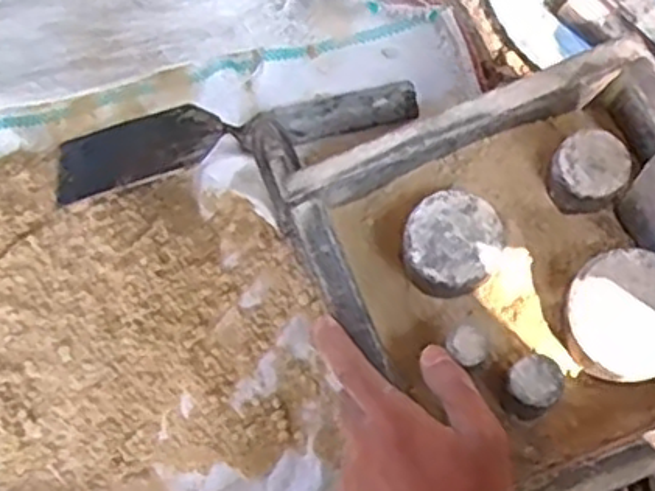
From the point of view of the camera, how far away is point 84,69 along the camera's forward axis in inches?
26.26

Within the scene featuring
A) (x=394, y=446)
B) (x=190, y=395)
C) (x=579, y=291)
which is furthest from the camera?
(x=190, y=395)

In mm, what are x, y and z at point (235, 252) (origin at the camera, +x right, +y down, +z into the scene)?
(-66, 5, 628)

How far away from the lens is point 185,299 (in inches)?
23.94

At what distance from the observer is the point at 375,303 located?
538mm

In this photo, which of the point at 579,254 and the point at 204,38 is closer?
the point at 579,254

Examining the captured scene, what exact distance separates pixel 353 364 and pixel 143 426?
0.681ft

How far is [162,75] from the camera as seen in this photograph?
0.663 m

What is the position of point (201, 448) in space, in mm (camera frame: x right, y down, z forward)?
(-86, 138, 598)

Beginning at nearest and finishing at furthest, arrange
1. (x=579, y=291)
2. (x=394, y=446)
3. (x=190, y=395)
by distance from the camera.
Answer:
(x=394, y=446) → (x=579, y=291) → (x=190, y=395)

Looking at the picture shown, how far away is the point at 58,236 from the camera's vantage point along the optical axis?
2.011ft

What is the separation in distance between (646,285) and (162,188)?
33.9cm

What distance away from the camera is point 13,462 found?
0.591 m

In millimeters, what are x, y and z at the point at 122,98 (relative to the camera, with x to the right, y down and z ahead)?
(-155, -111, 664)

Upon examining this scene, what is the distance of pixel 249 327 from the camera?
614mm

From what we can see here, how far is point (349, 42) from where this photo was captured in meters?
0.663

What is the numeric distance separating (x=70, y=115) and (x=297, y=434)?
0.957ft

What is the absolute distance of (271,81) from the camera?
0.658m

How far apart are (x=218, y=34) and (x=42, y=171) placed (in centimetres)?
16.3

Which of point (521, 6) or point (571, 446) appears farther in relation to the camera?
point (521, 6)

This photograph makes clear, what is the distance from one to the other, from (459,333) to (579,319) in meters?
0.069

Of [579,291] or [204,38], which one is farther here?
[204,38]

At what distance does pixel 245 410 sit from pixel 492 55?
0.321m
